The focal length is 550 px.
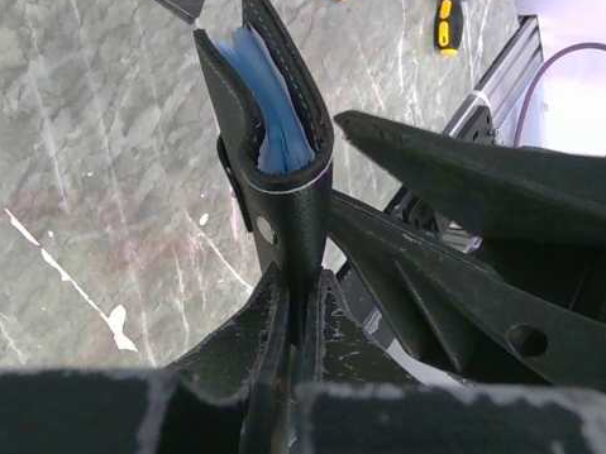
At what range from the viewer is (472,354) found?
168 mm

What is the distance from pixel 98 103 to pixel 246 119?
206 mm

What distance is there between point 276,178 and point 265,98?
0.94 inches

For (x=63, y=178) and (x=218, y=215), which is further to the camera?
(x=218, y=215)

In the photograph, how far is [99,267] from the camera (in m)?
0.308

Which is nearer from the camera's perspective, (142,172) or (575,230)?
(575,230)

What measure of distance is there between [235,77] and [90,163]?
0.657 feet

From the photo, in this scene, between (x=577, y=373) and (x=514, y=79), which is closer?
(x=577, y=373)

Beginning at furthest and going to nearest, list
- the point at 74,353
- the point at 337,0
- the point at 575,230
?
the point at 337,0, the point at 74,353, the point at 575,230

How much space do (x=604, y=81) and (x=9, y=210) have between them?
0.732m

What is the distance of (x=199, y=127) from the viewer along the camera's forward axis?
341 millimetres

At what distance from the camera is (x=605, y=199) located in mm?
142

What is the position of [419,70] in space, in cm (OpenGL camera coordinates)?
(11.3, 15.2, -51.8)

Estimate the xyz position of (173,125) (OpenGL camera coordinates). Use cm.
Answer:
(-7.6, 6.0, -32.8)

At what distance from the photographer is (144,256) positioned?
0.328 metres

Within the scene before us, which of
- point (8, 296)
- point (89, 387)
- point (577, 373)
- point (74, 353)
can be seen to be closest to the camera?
point (89, 387)

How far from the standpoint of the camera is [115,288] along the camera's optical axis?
31.8 cm

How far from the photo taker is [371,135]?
0.168 meters

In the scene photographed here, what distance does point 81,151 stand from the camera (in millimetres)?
289

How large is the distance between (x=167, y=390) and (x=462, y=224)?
0.547 ft

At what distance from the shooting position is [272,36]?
12.2 centimetres

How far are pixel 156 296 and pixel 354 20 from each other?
26.4 cm

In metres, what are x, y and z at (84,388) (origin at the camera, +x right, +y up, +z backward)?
(-0.013, -0.010, -0.034)
